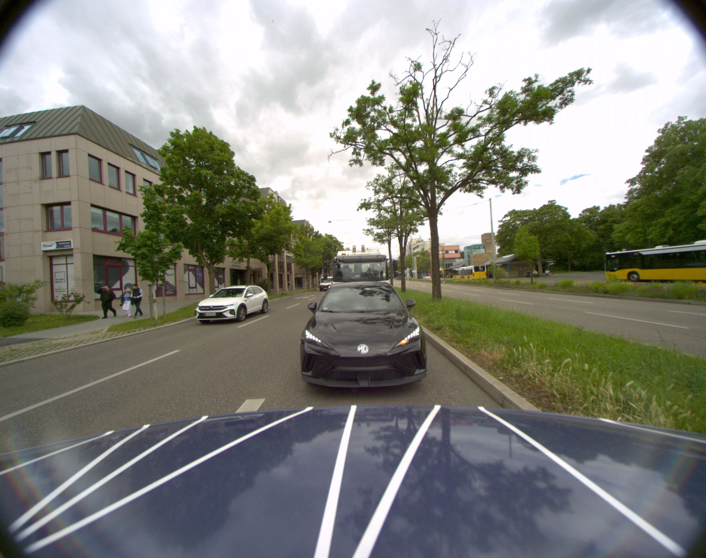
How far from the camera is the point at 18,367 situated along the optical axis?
543cm

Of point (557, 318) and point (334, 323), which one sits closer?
point (334, 323)

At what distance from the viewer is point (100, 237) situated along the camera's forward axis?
16.5 meters

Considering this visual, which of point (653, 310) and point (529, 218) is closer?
point (653, 310)

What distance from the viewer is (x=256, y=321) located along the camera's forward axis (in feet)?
36.5

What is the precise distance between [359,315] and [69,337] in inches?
474

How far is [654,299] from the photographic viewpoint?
12582mm

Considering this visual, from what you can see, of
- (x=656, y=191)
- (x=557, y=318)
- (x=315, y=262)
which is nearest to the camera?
(x=557, y=318)

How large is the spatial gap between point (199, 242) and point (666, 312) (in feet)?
74.9

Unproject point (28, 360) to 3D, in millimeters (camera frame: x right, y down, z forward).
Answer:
(-7925, 1903, 6033)

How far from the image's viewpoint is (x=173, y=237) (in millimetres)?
16141

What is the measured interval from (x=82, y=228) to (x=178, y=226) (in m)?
6.30

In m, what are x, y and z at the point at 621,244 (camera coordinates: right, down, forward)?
(47.87, -6.60, 44.38)

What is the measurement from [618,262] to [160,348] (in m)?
34.6

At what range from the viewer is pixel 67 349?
691 cm

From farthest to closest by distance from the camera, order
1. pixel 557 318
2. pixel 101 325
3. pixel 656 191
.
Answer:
pixel 656 191
pixel 101 325
pixel 557 318

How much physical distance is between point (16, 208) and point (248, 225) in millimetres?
14036

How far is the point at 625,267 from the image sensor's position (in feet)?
75.5

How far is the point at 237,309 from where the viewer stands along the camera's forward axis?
10.1 m

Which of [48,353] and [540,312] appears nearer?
[48,353]

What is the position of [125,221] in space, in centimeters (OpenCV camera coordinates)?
(-1840, -486, 1996)

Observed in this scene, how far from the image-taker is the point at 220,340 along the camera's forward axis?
24.8 ft

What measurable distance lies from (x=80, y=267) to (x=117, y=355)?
1456cm
